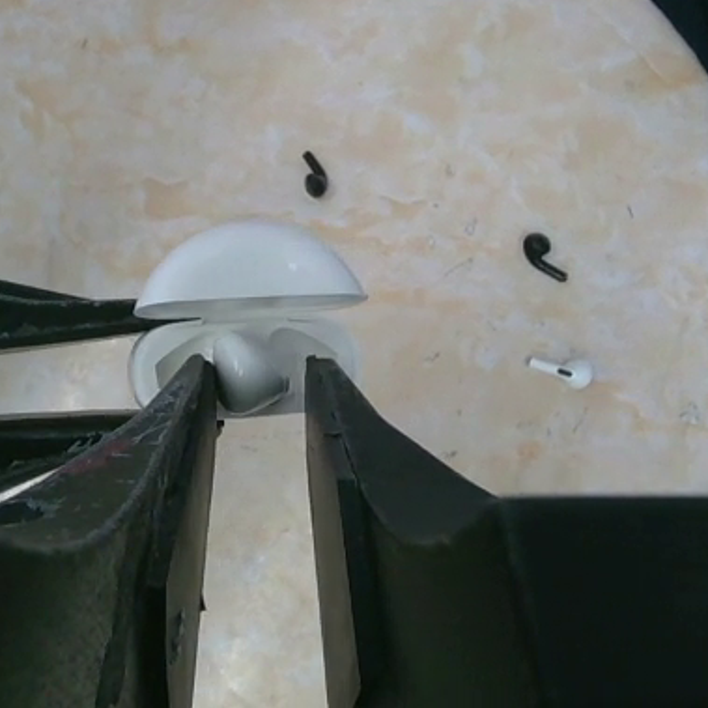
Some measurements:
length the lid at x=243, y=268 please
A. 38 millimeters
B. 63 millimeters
A
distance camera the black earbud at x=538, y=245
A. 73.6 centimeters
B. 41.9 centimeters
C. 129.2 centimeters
B
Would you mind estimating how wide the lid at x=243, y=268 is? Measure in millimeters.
19 millimeters
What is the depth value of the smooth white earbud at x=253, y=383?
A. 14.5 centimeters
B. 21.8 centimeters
A
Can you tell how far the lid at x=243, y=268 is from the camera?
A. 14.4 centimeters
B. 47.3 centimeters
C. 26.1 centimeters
A
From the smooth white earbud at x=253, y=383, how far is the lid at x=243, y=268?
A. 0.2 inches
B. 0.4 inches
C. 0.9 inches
C
